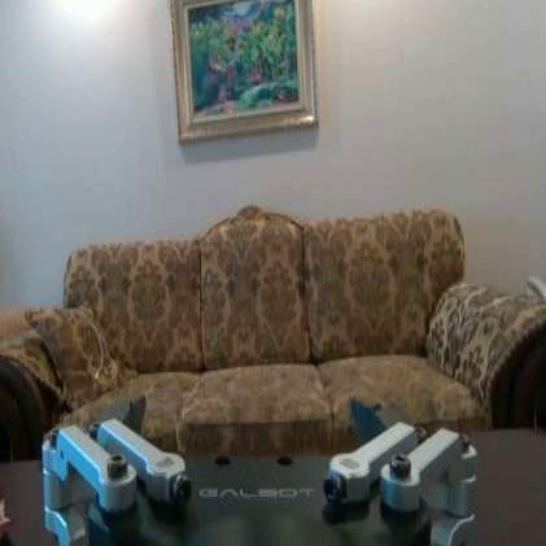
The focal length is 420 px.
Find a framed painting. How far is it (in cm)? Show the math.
Position in the image: (244, 51)
Edge pixels: (176, 57), (314, 48)
Size in pixels = sqrt((314 - 176)^2 + (57 - 48)^2) = 138 px
Actual size: about 77.0 cm
Depth = focal length * actual size / size in pixels = 420 * 77.0 / 138 = 234.3 cm
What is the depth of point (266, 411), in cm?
148.6
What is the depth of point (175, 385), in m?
1.865
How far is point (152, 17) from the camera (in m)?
2.404
